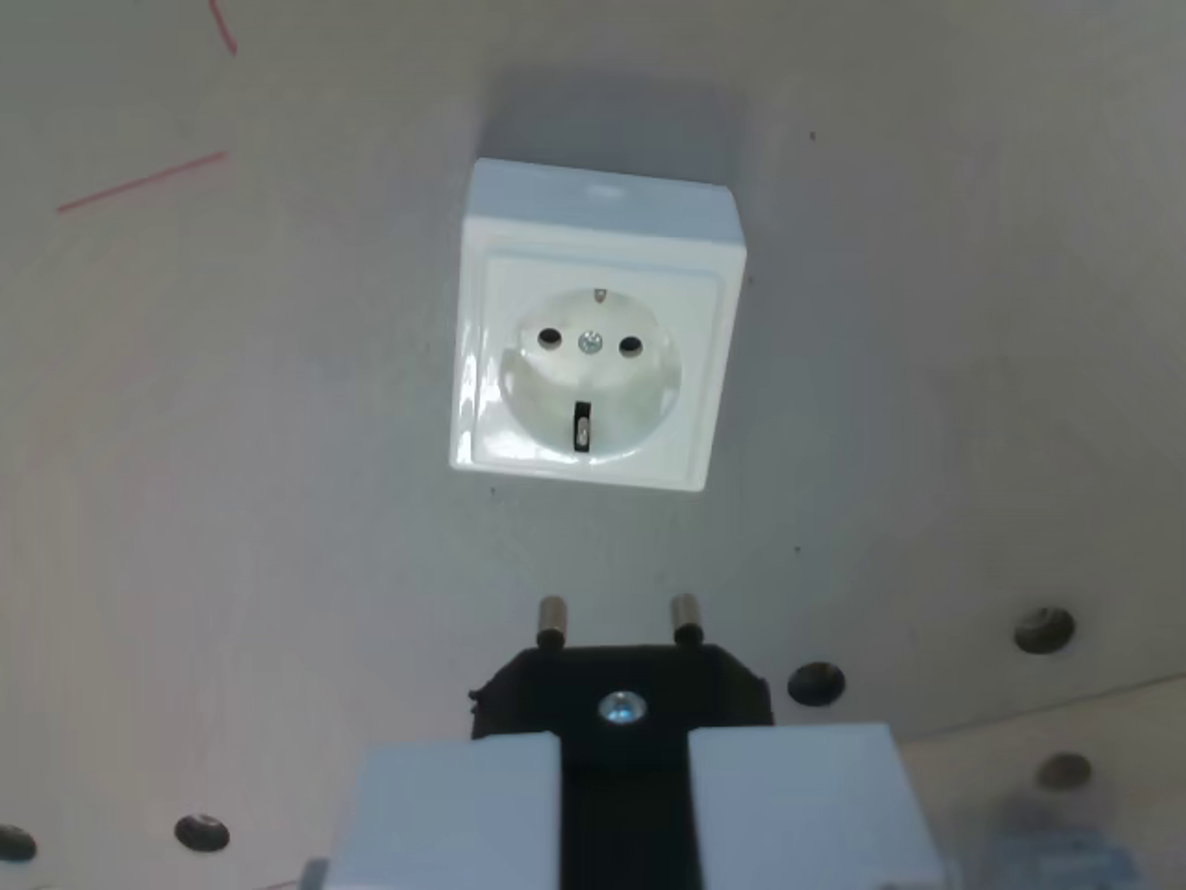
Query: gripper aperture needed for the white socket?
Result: 59 millimeters
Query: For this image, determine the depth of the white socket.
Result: 235 millimeters
